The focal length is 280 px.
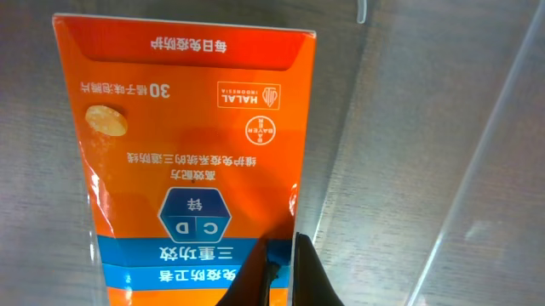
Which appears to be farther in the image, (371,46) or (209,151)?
(371,46)

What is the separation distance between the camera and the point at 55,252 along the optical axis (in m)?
0.14

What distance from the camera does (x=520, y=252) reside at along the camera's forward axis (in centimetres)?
16.2

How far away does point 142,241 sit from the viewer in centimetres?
9.1

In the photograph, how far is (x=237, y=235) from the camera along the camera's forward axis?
0.09m

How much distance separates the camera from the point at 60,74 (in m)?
0.12

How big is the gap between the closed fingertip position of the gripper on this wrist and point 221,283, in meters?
0.02

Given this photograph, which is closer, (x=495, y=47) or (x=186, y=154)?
(x=186, y=154)

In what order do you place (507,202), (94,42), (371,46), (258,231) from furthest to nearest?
1. (507,202)
2. (371,46)
3. (258,231)
4. (94,42)

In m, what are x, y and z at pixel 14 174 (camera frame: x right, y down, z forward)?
(-0.121, 0.011, 0.129)

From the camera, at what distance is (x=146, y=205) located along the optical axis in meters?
0.09

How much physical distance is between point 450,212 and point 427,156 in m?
0.04

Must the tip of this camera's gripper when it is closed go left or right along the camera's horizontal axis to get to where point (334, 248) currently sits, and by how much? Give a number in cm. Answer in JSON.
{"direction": "right", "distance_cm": 3.6}

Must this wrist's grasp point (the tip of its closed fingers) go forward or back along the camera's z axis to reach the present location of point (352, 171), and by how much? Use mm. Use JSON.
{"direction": "forward", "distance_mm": 43}

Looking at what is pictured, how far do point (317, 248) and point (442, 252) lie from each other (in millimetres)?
74

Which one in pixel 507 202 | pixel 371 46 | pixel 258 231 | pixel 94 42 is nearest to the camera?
pixel 94 42

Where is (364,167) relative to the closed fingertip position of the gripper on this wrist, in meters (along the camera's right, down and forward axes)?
(0.047, -0.027, 0.043)

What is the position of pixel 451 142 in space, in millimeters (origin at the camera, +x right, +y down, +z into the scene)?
(91, -5, 137)

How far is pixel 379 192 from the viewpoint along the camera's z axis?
5.61 inches

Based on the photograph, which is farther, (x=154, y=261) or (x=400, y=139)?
(x=400, y=139)

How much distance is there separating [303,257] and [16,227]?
0.490 ft

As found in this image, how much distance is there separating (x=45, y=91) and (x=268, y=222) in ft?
0.37

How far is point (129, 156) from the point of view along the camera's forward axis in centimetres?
8.1

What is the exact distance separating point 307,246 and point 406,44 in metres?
0.10

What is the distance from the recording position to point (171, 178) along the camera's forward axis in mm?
85

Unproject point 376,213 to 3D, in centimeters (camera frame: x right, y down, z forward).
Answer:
(5.7, 3.3, 14.7)

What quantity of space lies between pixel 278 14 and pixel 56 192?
5.25 inches
